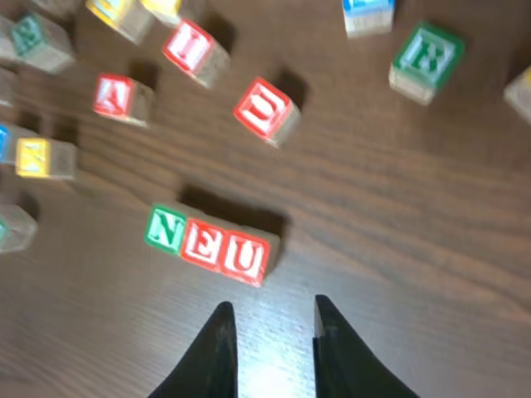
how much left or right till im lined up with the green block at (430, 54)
Maybe 9.5 centimeters right.
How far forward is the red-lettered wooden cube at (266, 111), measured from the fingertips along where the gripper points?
About 16.3 centimeters along the axis.
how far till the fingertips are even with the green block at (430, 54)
The green block at (430, 54): 15.0 centimeters.
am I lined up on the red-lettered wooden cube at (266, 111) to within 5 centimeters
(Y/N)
Y.
